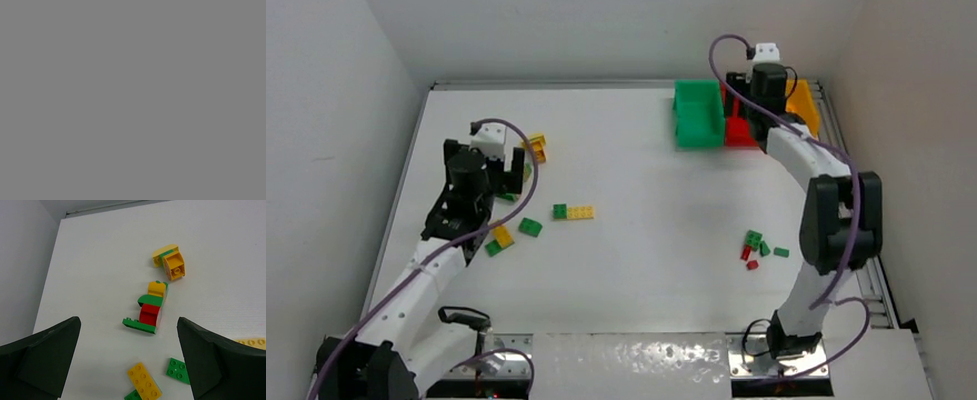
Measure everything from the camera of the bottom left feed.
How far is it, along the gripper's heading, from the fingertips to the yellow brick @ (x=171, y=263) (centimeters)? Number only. 19
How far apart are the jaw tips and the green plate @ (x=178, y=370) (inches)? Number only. 7
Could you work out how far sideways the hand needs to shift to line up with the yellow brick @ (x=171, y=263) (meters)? right: 0.08
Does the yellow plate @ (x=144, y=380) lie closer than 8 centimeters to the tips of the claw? no
